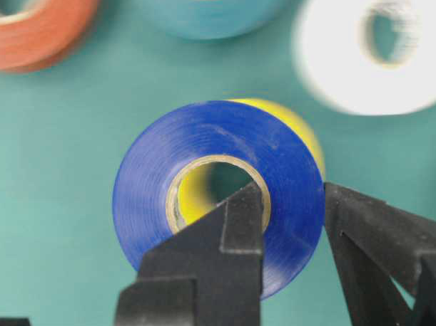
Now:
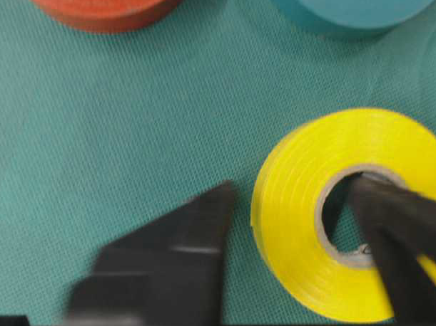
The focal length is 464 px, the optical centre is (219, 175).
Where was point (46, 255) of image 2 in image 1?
[4, 245]
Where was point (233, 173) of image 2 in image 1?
hidden
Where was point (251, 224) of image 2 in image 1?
hidden
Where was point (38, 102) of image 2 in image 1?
out of view
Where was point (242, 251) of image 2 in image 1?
hidden
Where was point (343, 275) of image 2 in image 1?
hidden
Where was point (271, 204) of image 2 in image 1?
hidden
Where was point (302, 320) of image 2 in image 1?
hidden
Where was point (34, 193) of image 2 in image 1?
out of view
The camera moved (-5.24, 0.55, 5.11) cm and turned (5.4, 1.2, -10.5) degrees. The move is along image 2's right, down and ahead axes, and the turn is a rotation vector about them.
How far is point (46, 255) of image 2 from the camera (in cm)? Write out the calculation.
In image 1: (4, 245)
Lens distortion: small
With the camera's turn undone = (4, 245) rotated by (-5.4, -1.2, 10.5) degrees = (-25, 249)
Shift in x = -25 - 46 = -71 px
Pixels from centre = -25 - 219 = -244 px
Depth = (focal length * move right - pixels from centre * move ahead) / shift = (464 * (-5.24) - (-244) * 5.11) / (-71) = (-2431.36 - (-1246.84)) / (-71) = -1184.52 / (-71) = 16.7 cm
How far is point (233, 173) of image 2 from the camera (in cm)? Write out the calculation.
In image 1: hidden, so can't triangulate
Estimated depth ~ 17.4 cm
